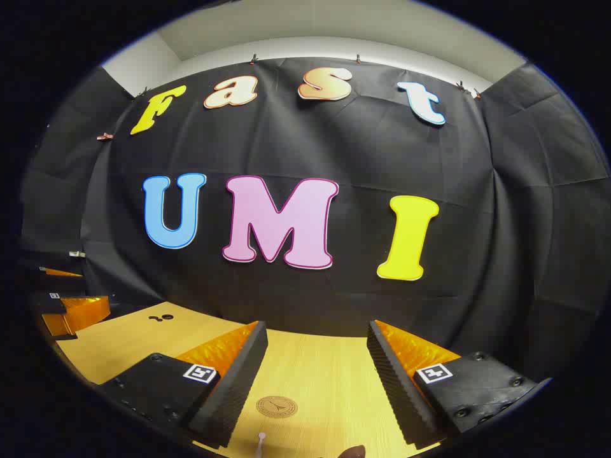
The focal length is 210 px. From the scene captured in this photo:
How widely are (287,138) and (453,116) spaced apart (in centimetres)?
69.4

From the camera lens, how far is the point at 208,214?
25.76 inches

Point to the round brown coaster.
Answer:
[276,406]

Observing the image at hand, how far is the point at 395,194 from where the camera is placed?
593 millimetres

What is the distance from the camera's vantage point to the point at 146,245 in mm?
691

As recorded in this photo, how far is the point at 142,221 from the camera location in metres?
0.67

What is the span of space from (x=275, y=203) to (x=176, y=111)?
2.270 feet

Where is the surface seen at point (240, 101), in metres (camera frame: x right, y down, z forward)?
(-0.251, -0.553, 0.610)

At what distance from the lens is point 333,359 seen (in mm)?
501

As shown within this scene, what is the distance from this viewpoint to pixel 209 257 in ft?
2.22

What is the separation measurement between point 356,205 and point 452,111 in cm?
66.4

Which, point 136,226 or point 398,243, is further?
point 136,226

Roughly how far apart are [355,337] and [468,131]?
1.04 m

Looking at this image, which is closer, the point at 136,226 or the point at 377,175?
the point at 377,175

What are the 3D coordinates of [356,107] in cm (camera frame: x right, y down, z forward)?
(17.3, -48.9, 58.7)

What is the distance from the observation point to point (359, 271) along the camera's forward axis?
621mm

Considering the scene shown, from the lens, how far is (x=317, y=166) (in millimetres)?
609
